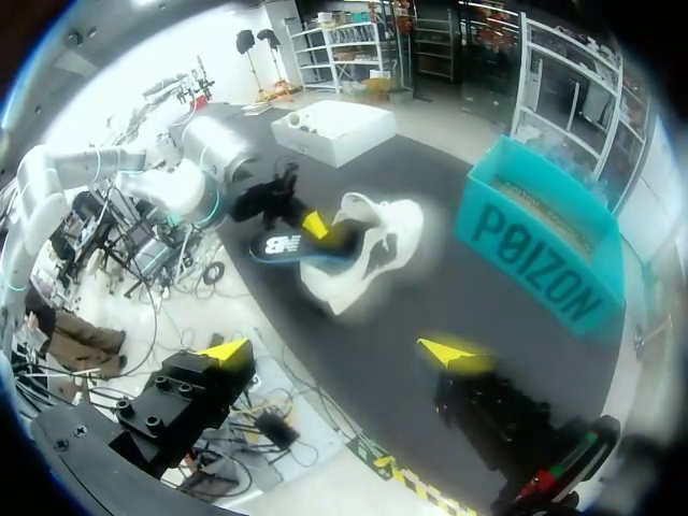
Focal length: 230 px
1. In this picture, how far from the camera is the point at (263, 400)? Use inches.
34.5
2. I'd like to know which is nearer the camera: the insole at (292, 247) or the point at (397, 312).
insole at (292, 247)
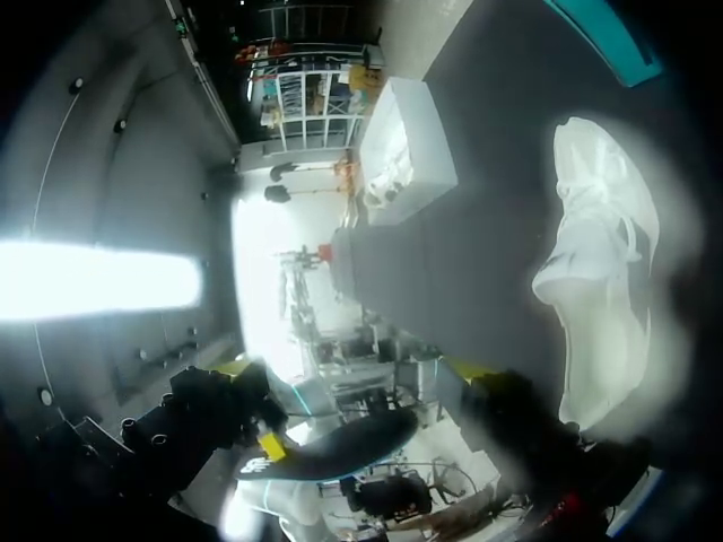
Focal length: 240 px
3. In this picture, how far from the camera is the point at (350, 268)? Use inches.
75.5
4. I'd like to know which is nearer the camera: the point at (327, 225) or the white box at (412, 148).
white box at (412, 148)
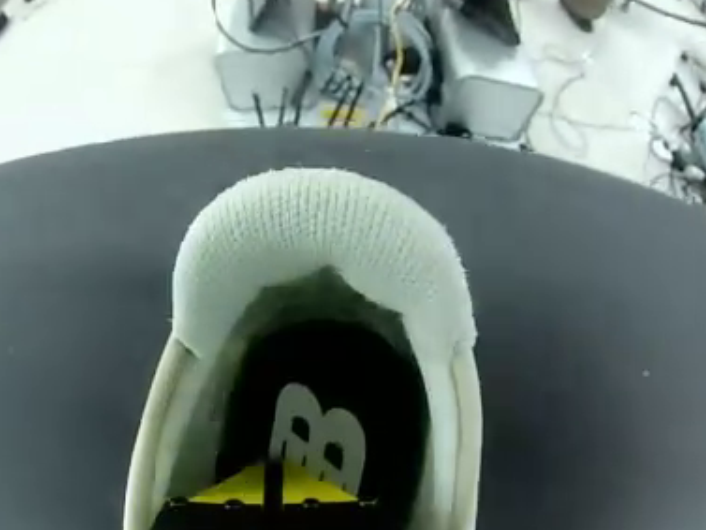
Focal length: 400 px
5. In this picture, how far from the camera is the point at (111, 493)? Use inches.
5.1
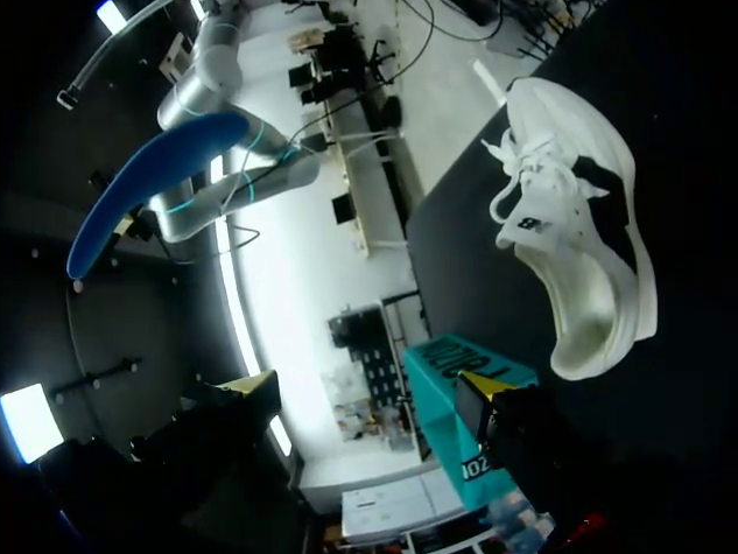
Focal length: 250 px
6. In this picture, how far from the camera is the shoe at (578, 254)? Use inches.
4.7
